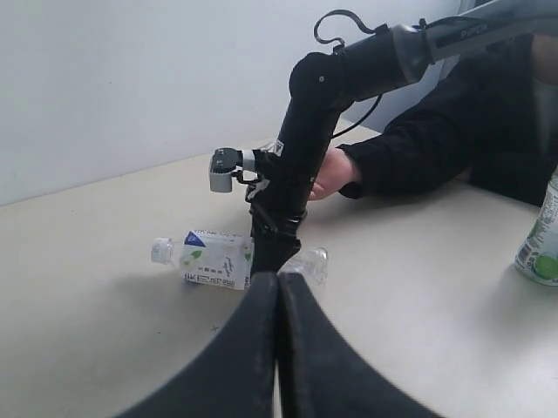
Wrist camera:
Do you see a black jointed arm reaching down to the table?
Yes, I do.
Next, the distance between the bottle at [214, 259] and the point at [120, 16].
about 398 millimetres
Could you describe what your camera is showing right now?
A black jointed arm reaches down to a white container lying on a pale table, with a person's dark-sleeved arm behind it, a green-and-white container at the right edge, and a dark pointed finger at the bottom.
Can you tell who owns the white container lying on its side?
No, I can't tell from the photo.
